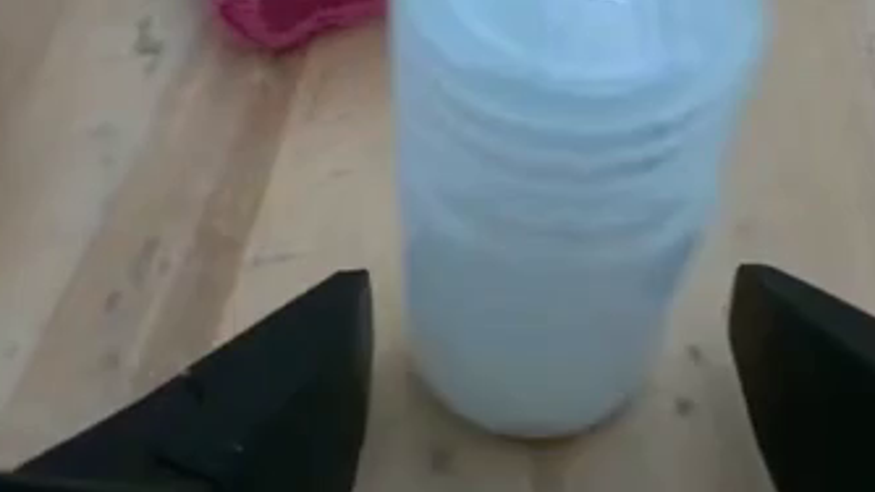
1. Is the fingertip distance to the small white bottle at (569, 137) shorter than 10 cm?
yes
